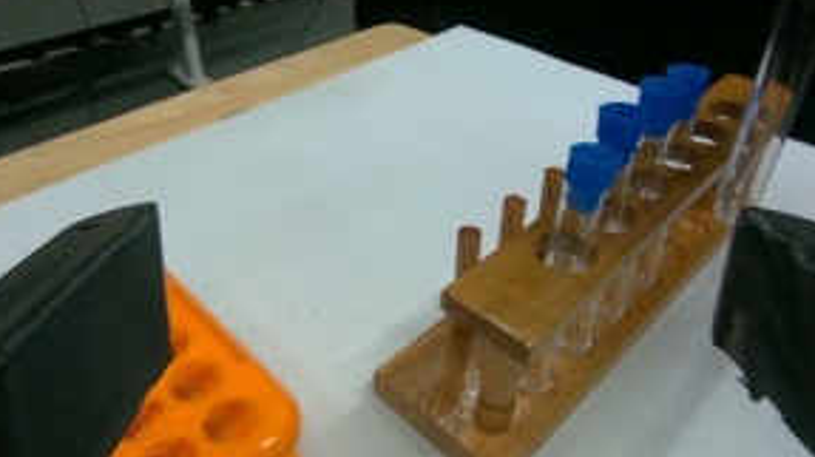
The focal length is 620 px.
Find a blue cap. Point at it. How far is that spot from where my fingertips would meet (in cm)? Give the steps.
Where the fingertips would meet: pixel (436, 251), depth: about 11.4 cm
Blue cap: pixel (594, 160), depth: about 19.9 cm
Forward = object depth - fingertip depth = 19.9 - 11.4 = 8.5 cm
Right of the fingertips: about 5.9 cm
Down from the fingertips: about -2.4 cm
Total distance = sqrt(forward^2 + right^2 + down^2) = sqrt(8.5^2 + 5.9^2 + (-2.4)^2) = 10.6 cm
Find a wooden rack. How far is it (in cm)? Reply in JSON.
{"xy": [515, 302], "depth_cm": 19.7}
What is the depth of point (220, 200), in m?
0.387
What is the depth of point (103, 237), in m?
0.082
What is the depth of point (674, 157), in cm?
27.4
